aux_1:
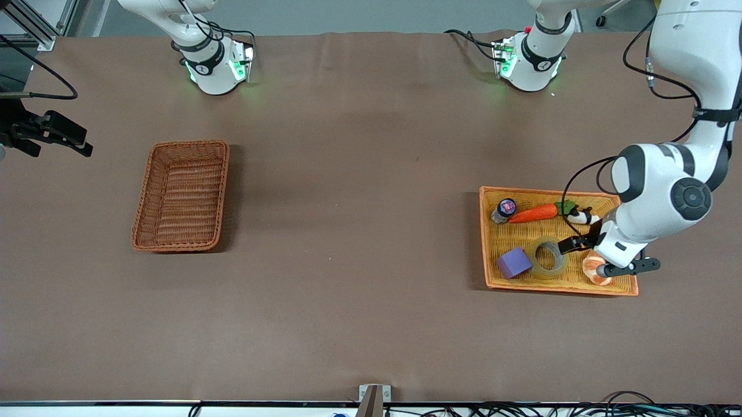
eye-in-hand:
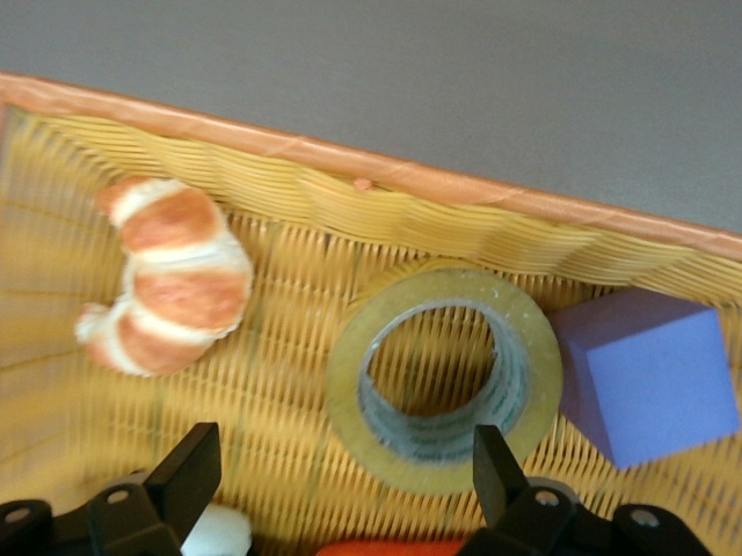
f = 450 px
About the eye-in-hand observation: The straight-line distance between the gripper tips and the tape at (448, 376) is 11 cm.
